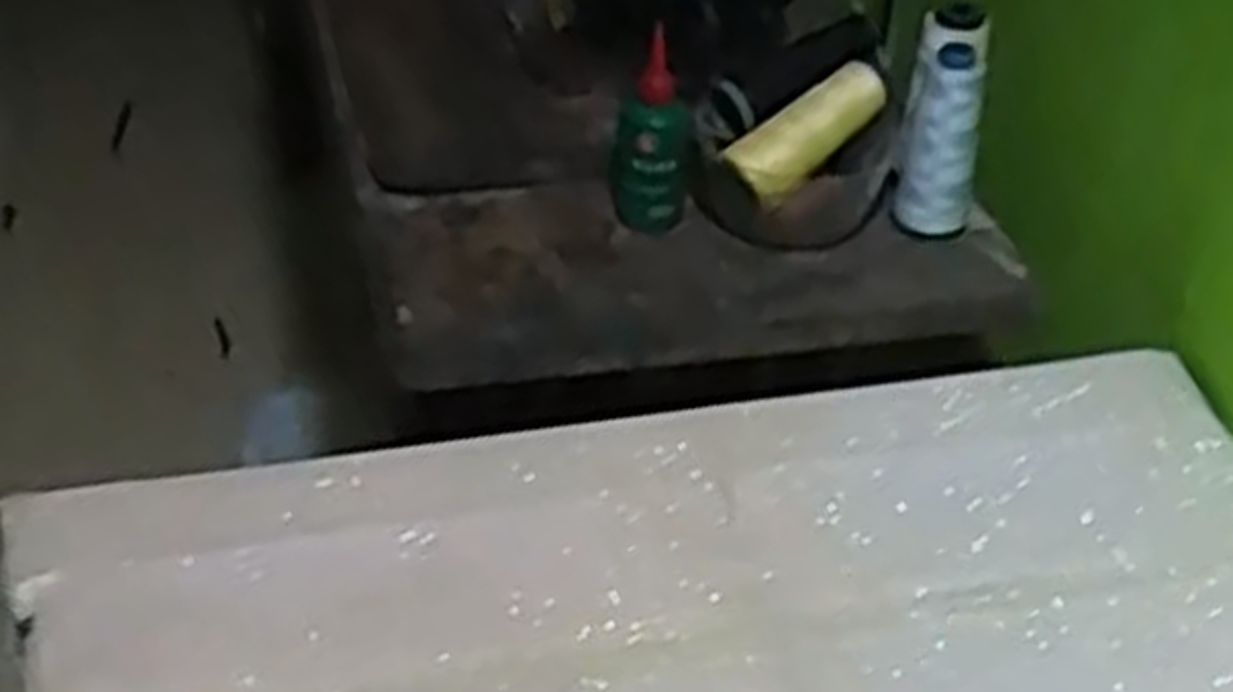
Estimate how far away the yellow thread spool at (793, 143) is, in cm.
96.1
